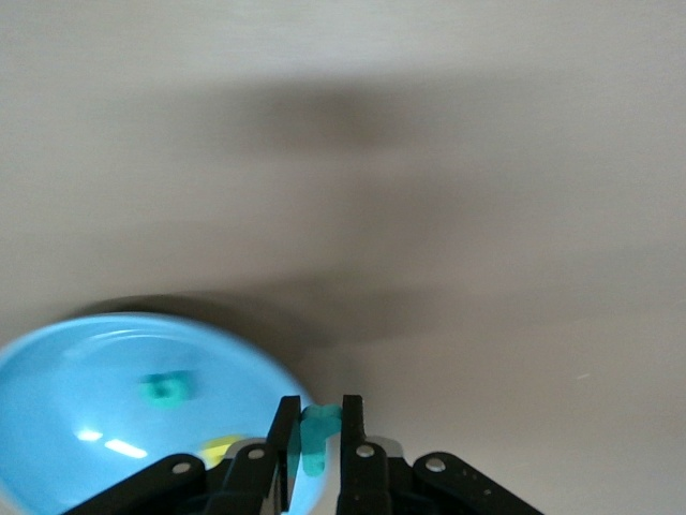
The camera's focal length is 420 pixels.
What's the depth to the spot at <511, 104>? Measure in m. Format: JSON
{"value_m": 0.189}
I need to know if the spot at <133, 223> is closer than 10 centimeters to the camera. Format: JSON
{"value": false}
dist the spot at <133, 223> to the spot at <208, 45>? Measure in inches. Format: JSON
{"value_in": 3.7}
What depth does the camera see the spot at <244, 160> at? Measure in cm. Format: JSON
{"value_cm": 19.6}
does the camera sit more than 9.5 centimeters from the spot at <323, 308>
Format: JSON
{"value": true}
